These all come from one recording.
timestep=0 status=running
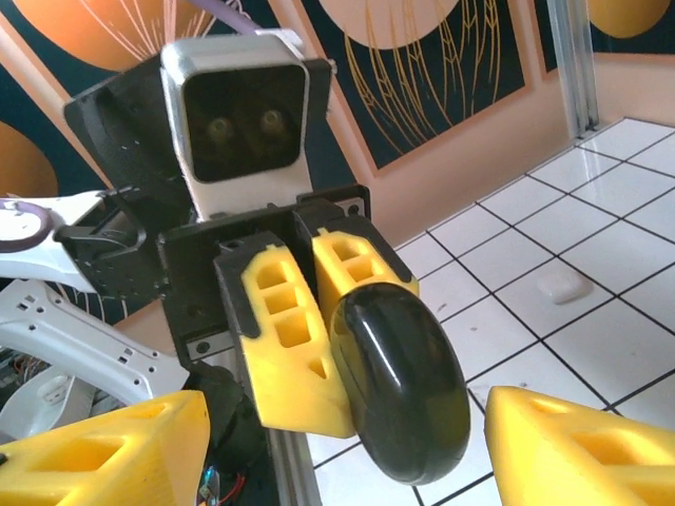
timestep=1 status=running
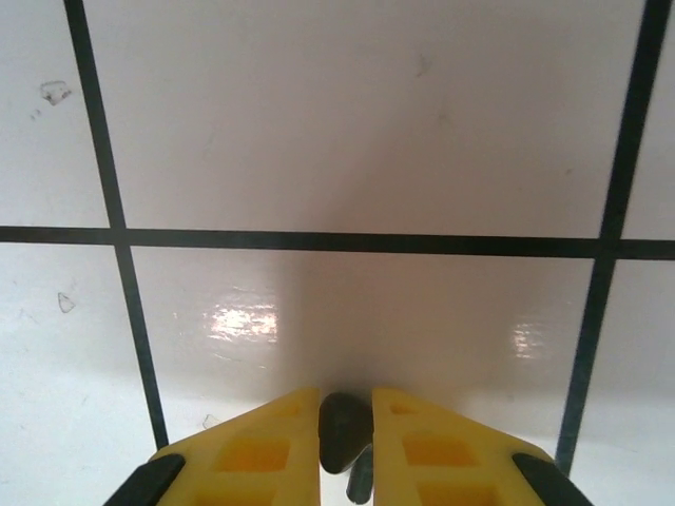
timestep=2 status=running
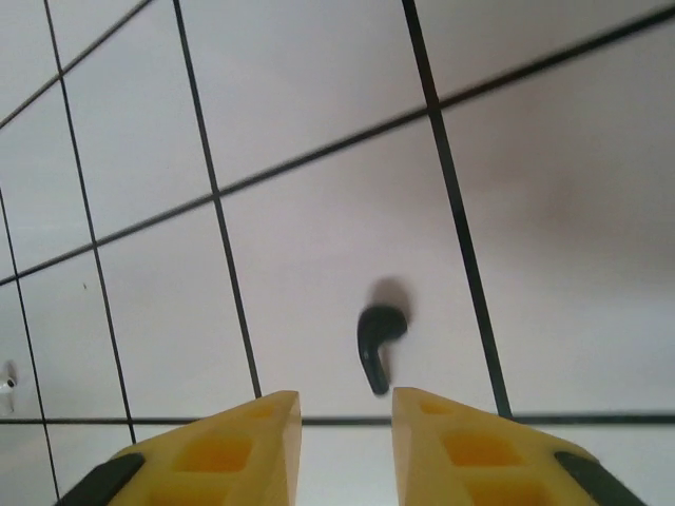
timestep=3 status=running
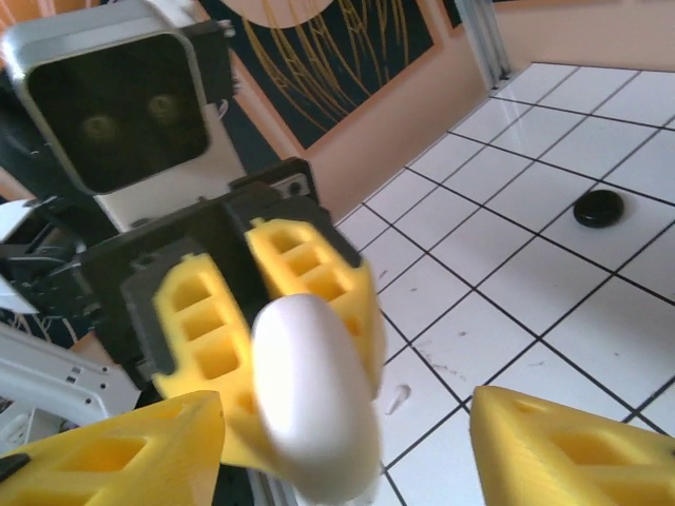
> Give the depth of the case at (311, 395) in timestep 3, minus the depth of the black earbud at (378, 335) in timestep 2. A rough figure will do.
-0.06 m
